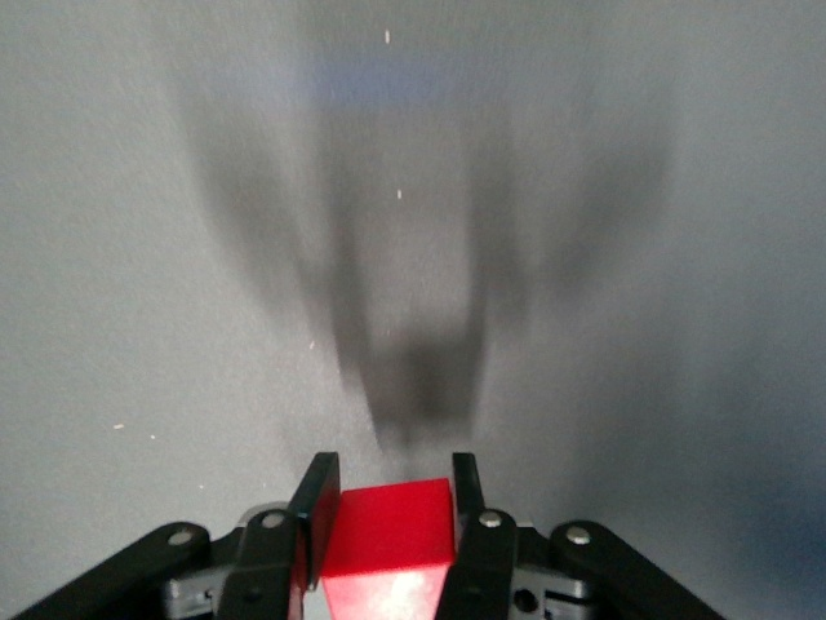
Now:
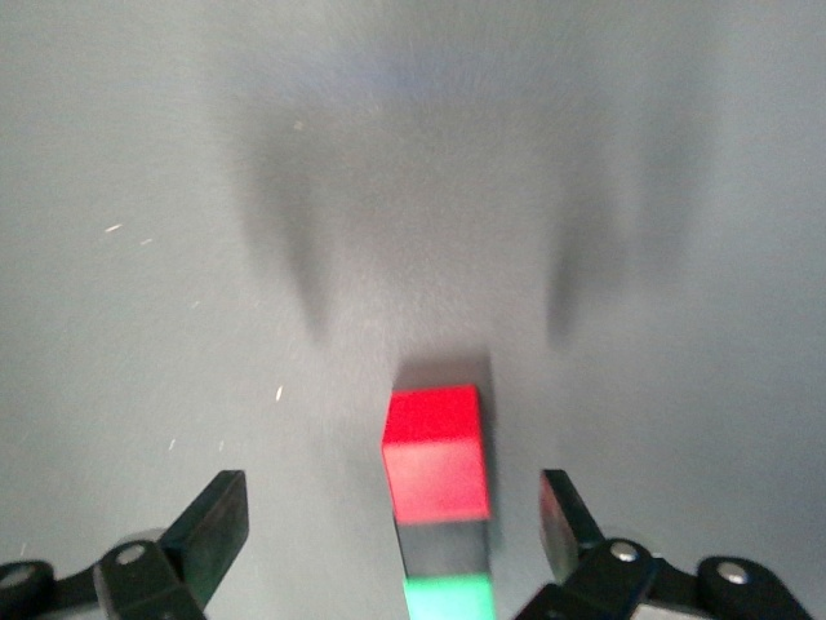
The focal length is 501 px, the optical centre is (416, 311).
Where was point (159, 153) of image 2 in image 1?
[171, 366]
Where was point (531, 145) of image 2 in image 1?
[525, 364]
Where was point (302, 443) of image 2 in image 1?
hidden
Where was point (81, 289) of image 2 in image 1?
[85, 477]
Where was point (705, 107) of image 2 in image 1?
[675, 337]
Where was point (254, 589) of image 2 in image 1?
out of view
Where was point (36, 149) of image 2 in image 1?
[43, 361]
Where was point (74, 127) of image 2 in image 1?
[83, 344]
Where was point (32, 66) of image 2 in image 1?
[43, 293]
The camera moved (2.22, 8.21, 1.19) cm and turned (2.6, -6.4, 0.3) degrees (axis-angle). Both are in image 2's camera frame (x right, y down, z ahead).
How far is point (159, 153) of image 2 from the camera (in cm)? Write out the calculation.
Same point in image 1: (171, 366)
Lens distortion: small
With the camera's turn undone = (171, 366) rotated by (-2.6, 6.4, -0.3) degrees = (236, 387)
Parallax in y = 387 − 153 = 234 px
Pixels from centre = 387 − 311 = 76 px
Depth = (focal length × move down − pixels from centre × move ahead) ÷ parallax = (501 × 8.21 − 76 × 1.19) ÷ 234 = (4113.21 − 90.44) ÷ 234 = 4022.77 ÷ 234 = 17.2 cm
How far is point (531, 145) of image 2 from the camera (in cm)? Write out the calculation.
Same point in image 1: (525, 364)
Lens distortion: small
With the camera's turn undone = (525, 364) rotated by (-2.6, 6.4, -0.3) degrees = (587, 388)
Parallax in y = 388 − 145 = 243 px
Pixels from centre = 388 − 311 = 77 px
Depth = (focal length × move down − pixels from centre × move ahead) ÷ parallax = (501 × 8.21 − 77 × 1.19) ÷ 243 = (4113.21 − 91.63) ÷ 243 = 4021.58 ÷ 243 = 16.5 cm
